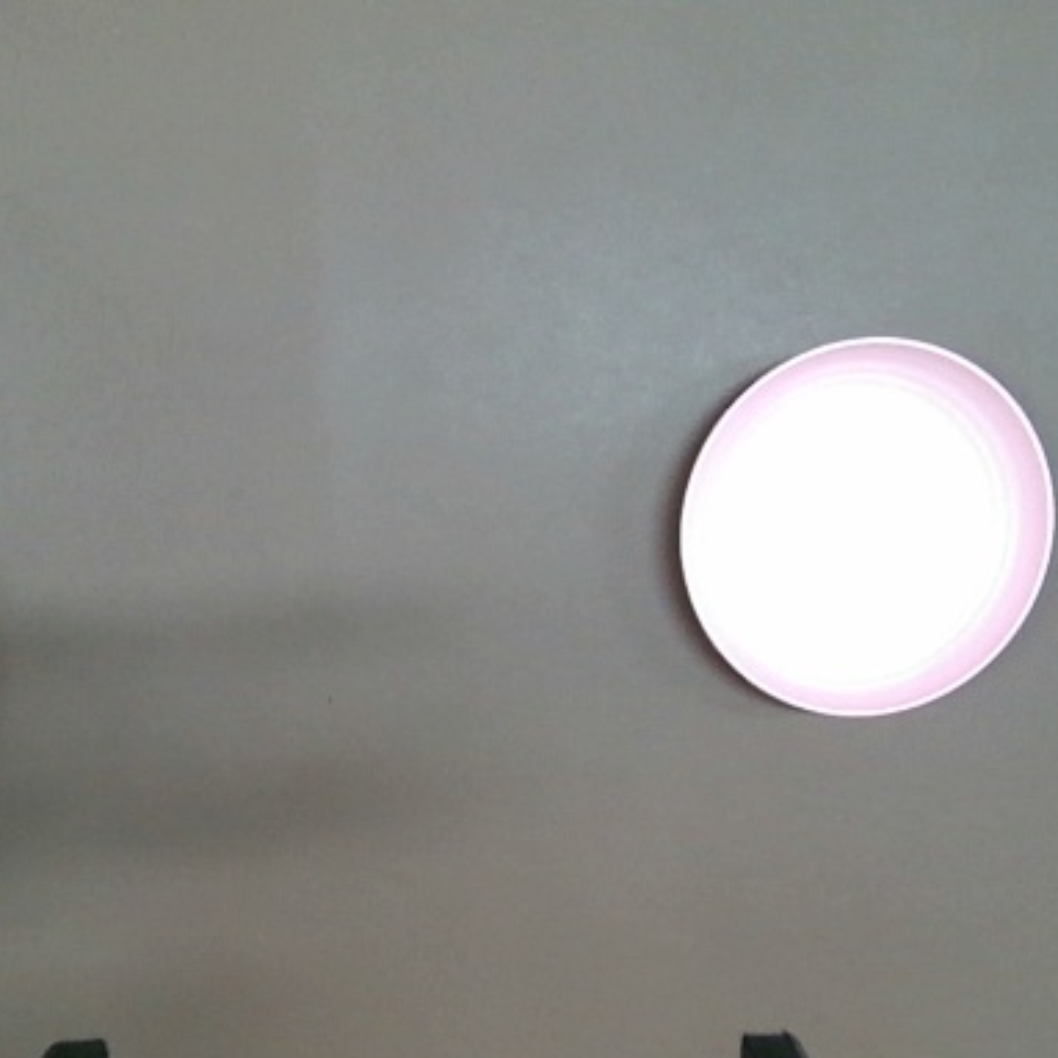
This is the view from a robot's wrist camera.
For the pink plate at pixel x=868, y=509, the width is 7.8 inches.
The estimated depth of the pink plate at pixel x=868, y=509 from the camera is 22.5 inches.
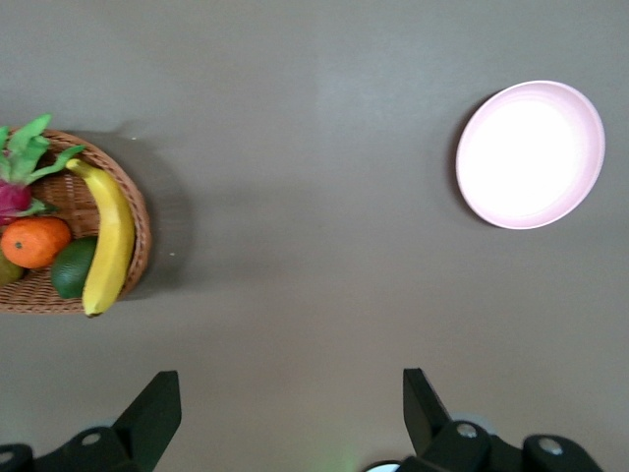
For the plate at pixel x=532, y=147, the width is 7.9 inches.
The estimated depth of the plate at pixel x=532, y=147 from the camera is 20.7 inches.
